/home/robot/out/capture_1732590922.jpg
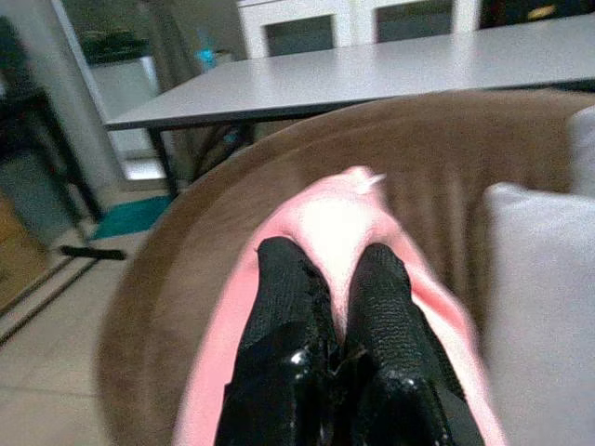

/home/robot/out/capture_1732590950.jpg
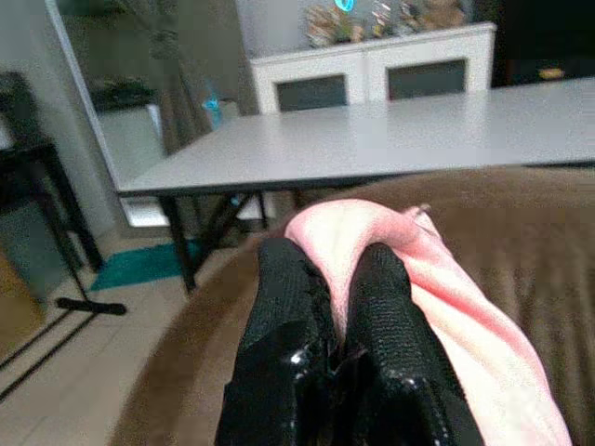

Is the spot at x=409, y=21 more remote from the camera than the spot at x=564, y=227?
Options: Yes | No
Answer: Yes
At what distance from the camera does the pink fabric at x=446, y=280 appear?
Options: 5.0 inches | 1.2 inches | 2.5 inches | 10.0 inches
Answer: 5.0 inches
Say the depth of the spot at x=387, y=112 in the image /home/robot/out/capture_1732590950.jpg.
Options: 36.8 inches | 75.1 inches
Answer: 36.8 inches
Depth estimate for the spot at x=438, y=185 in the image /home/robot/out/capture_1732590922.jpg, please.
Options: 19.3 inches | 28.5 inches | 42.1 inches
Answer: 19.3 inches
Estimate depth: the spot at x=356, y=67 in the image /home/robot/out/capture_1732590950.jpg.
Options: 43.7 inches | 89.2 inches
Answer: 43.7 inches
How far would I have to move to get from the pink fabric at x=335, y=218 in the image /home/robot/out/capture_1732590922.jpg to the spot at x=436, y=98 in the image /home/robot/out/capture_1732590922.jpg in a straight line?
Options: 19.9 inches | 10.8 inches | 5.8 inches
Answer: 19.9 inches
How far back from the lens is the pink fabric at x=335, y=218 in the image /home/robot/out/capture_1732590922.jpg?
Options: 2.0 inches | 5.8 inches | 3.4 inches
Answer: 3.4 inches
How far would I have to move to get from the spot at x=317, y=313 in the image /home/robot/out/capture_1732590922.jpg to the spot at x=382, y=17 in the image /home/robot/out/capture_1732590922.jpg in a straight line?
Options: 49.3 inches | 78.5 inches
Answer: 49.3 inches
